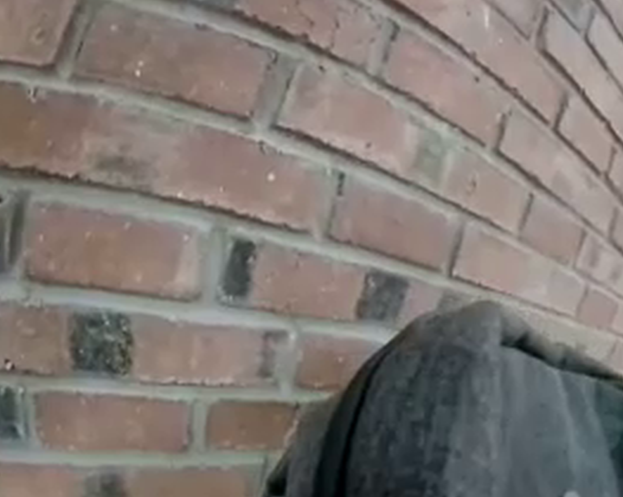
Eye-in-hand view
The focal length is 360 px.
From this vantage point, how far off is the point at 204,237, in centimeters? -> It's about 23.6 cm away.
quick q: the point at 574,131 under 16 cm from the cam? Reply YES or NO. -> NO.
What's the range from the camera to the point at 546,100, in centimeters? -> Somewhere near 30.2 cm.
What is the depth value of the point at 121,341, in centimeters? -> Depth: 22.6 cm.
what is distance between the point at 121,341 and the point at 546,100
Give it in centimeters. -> Around 40.2 cm.
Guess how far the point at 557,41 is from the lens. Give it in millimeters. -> Depth: 295 mm.
